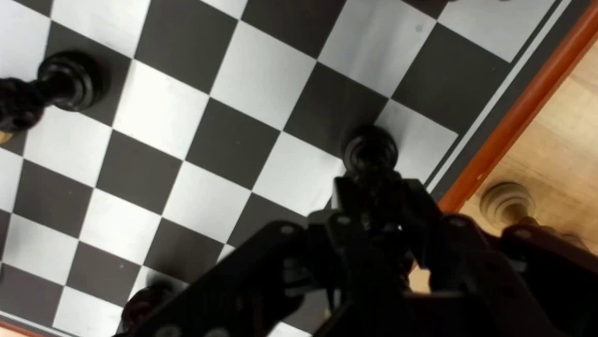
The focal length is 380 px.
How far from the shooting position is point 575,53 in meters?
0.166

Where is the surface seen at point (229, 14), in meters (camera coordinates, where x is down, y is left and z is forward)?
(-0.070, 0.031, 0.172)

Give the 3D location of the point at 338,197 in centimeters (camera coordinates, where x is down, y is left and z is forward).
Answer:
(1.1, -1.5, 14.5)

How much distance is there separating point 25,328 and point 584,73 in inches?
14.82

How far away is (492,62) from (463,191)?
67mm

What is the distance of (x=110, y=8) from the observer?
0.574 ft

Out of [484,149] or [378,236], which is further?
[484,149]

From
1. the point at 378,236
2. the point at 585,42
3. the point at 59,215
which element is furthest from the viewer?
the point at 59,215

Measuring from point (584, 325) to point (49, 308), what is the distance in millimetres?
293

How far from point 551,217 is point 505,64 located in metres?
0.107

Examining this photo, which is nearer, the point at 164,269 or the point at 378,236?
the point at 378,236

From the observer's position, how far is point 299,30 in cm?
17.2

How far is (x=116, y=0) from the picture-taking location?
17.3cm

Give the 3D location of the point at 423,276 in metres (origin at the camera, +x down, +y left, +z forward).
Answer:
(0.069, -0.080, 0.241)

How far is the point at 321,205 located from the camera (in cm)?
20.9

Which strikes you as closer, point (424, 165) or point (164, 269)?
point (424, 165)

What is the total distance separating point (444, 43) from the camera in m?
0.169

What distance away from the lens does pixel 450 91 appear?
0.177 metres

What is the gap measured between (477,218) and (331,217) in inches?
5.41

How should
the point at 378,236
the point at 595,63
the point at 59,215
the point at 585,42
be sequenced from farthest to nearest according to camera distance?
the point at 59,215 > the point at 595,63 > the point at 585,42 > the point at 378,236

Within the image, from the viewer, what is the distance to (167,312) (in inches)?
3.38

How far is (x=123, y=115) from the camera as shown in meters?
0.196

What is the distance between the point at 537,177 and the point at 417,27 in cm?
11.5
